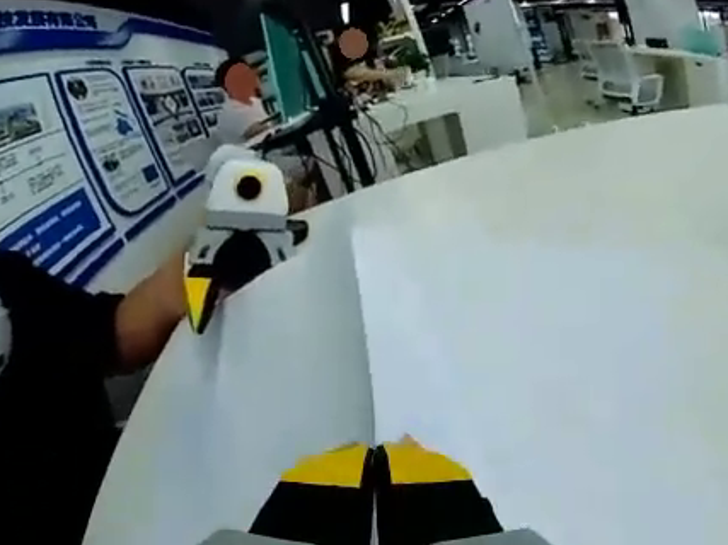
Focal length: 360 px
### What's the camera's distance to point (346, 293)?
Approximately 328 mm.

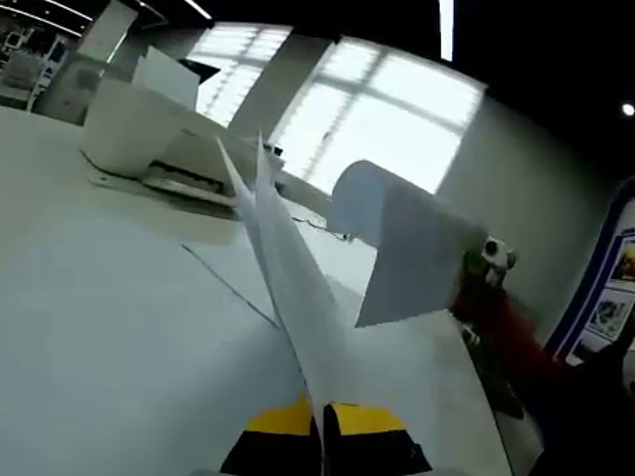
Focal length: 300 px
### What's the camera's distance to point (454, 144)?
Approximately 2442 mm.

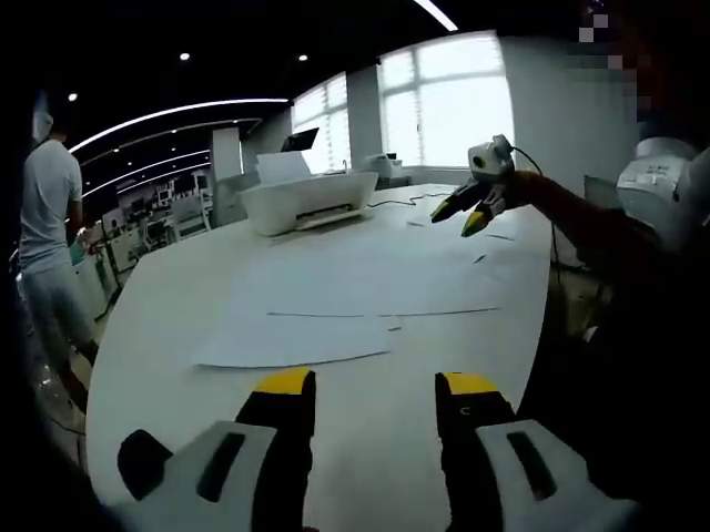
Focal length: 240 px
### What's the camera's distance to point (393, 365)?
Approximately 189 mm.

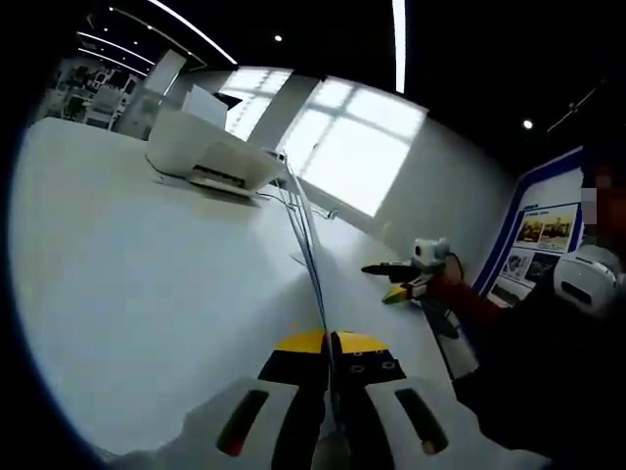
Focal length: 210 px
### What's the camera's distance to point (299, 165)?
Approximately 2833 mm.

